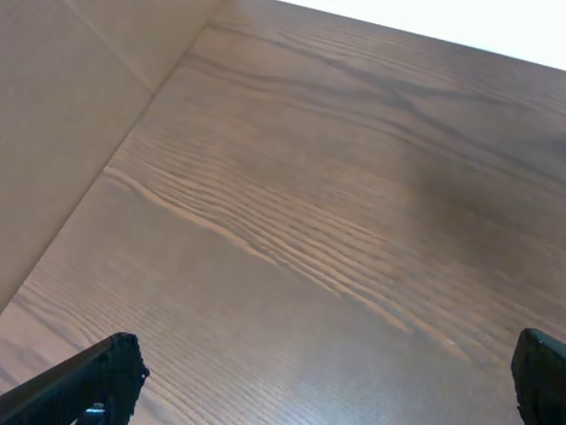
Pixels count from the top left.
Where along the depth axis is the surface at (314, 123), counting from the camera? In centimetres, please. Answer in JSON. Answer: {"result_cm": 49.6}
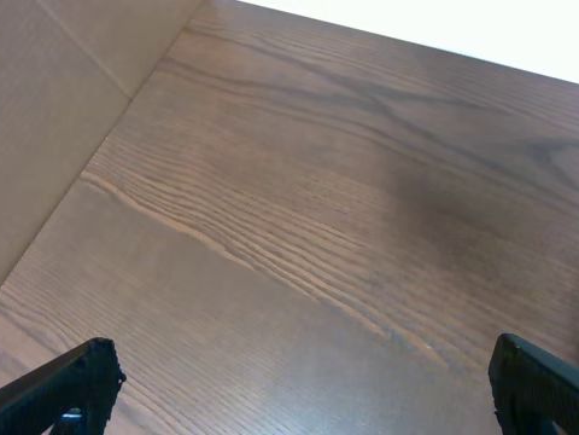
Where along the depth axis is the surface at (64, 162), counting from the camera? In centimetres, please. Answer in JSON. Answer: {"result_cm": 51.6}
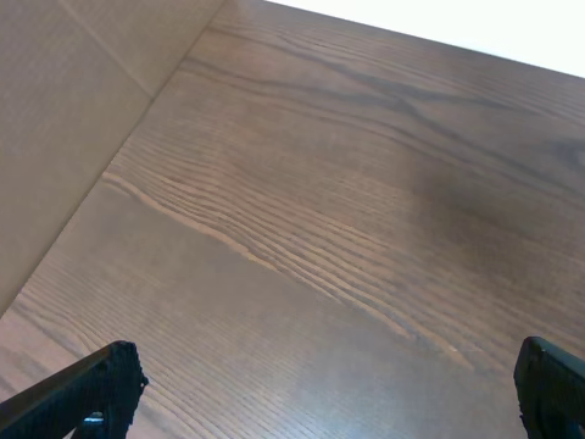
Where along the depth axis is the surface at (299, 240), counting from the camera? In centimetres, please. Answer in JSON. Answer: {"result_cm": 44.8}
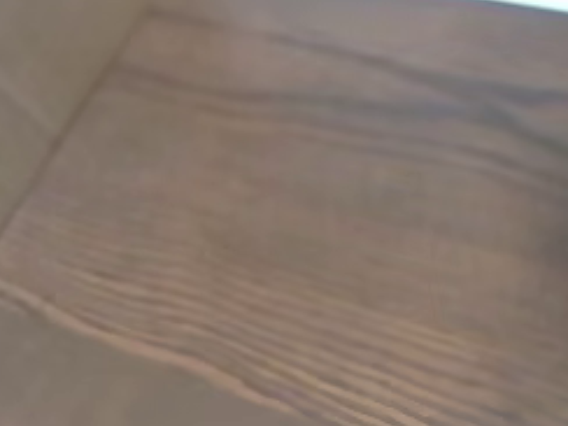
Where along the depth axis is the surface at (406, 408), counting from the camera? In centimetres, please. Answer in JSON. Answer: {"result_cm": 44.5}
